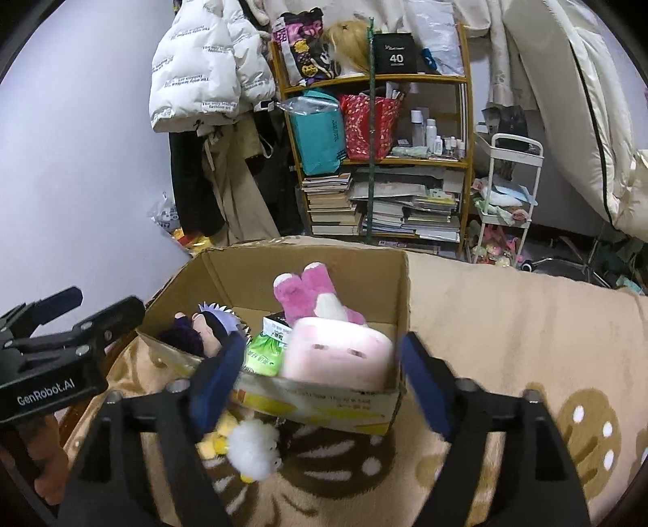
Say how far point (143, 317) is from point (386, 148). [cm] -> 92 centimeters
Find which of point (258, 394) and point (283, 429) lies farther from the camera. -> Point (283, 429)
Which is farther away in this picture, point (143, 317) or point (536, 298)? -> Point (536, 298)
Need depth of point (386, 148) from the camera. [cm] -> 83 centimeters
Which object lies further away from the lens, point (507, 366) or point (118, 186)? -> Point (118, 186)
